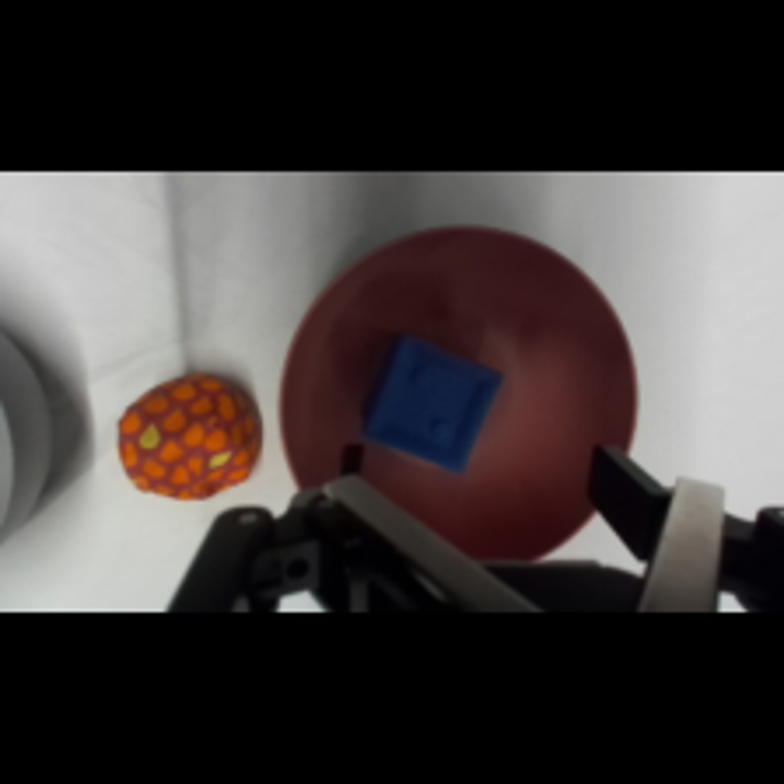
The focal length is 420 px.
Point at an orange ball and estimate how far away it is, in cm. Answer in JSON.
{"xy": [190, 435], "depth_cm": 20.4}
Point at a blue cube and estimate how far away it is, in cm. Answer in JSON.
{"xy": [432, 404], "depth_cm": 21.9}
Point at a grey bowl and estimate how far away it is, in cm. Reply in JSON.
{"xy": [26, 439], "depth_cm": 20.7}
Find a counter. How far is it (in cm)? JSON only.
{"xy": [736, 264], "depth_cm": 26.2}
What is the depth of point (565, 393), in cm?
24.1
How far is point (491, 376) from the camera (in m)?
0.219
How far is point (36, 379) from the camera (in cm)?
23.0
